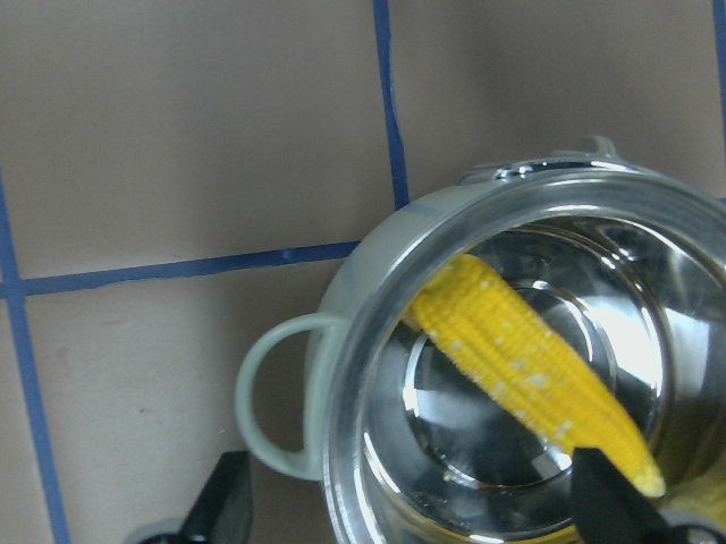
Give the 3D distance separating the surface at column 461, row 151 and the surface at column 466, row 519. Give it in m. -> 0.227 meters
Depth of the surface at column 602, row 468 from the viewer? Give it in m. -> 0.131 meters
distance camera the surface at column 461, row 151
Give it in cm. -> 34.3 centimeters
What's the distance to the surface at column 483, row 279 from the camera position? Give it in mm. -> 253 millimeters
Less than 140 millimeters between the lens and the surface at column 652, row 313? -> no
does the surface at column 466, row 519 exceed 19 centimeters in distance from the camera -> yes
